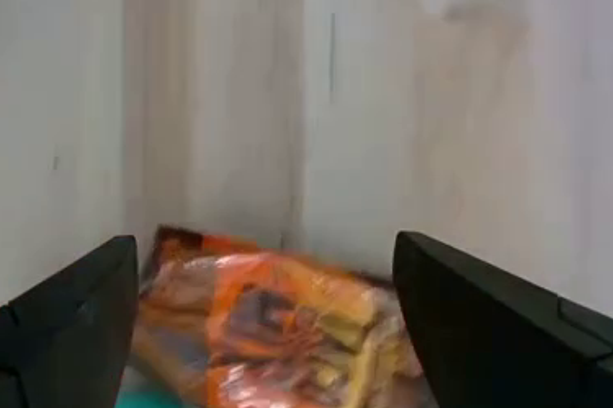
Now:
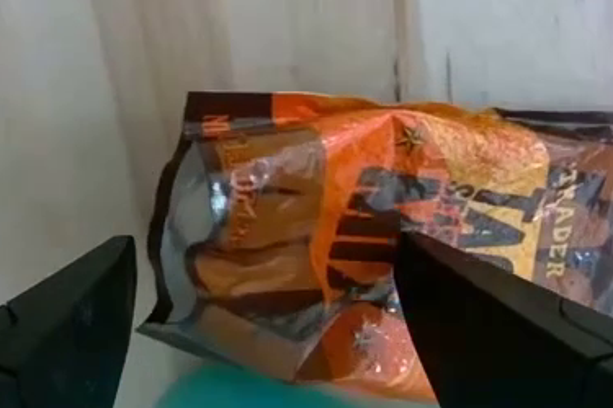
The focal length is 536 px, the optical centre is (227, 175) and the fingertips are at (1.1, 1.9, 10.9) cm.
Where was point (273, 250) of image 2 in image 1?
[185, 313]
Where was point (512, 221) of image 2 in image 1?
[347, 342]
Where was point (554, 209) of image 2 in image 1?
[380, 342]
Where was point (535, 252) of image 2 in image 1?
[369, 366]
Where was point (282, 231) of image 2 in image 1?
[192, 303]
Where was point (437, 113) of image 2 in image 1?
[302, 261]
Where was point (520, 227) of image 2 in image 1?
[353, 348]
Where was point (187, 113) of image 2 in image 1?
[157, 236]
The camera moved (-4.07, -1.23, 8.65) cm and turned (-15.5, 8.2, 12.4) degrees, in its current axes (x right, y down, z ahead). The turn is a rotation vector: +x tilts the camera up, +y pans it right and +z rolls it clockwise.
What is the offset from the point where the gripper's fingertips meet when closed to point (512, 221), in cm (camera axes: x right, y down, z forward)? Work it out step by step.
In image 1: (347, 342)
Lens distortion: small
Without the rotation = (347, 342) rotated by (15.5, -8.2, -12.4) degrees = (281, 171)
Parallax in x = 281 - 512 = -231 px
Pixels from centre = 281 - 227 = 54 px
Depth = (focal length * move right - pixels from centre * move ahead) / parallax = (536 * (-4.07) - 54 * 8.65) / (-231) = (-2181.52 - 467.1) / (-231) = -2648.62 / (-231) = 11.5 cm
Right of the camera = (x - centre x) * depth / focal length = (512 - 227) * 11.5 / 536 = 6.1 cm
Down from the camera = (y - centre y) * depth / focal length = (221 - 175) * 11.5 / 536 = 1.0 cm
Offset = (right, down, depth) - fingertips = (6.1, 1.0, 11.5) - (1.1, 1.9, 10.9) = (5.0, -0.9, 0.6) cm
Between the fingers? no
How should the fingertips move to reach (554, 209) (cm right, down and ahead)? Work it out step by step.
In image 1: (380, 342)
Lens distortion: small
Without the rotation = (380, 342) rotated by (15.5, -8.2, -12.4) degrees = (311, 164)
Parallax in x = 311 - 554 = -243 px
Pixels from centre = 311 - 227 = 84 px
Depth = (focal length * move right - pixels from centre * move ahead) / parallax = (536 * (-4.07) - 84 * 8.65) / (-243) = (-2181.52 - 726.6) / (-243) = -2908.12 / (-243) = 12.0 cm
Right of the camera = (x - centre x) * depth / focal length = (554 - 227) * 12.0 / 536 = 7.3 cm
Down from the camera = (y - centre y) * depth / focal length = (209 - 175) * 12.0 / 536 = 0.8 cm
Offset = (right, down, depth) - fingertips = (7.3, 0.8, 12.0) - (1.1, 1.9, 10.9) = (6.2, -1.1, 1.1) cm
Between the fingers? no
